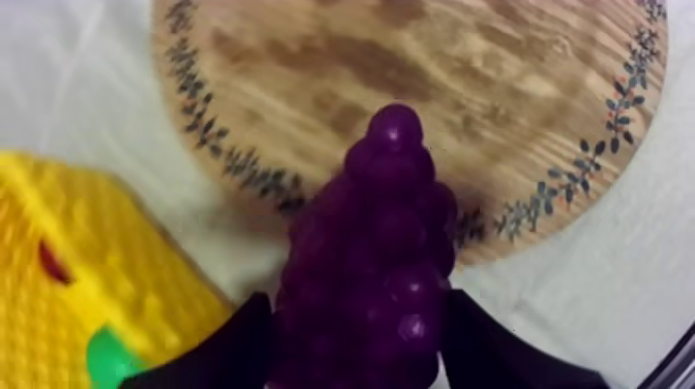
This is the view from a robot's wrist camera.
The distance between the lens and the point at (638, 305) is 0.220 metres.
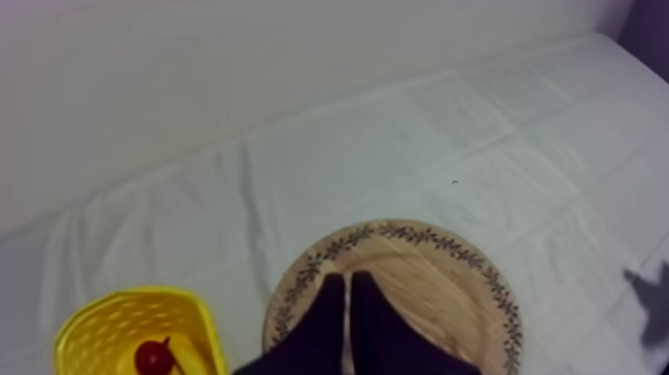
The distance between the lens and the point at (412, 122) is 0.730 metres.
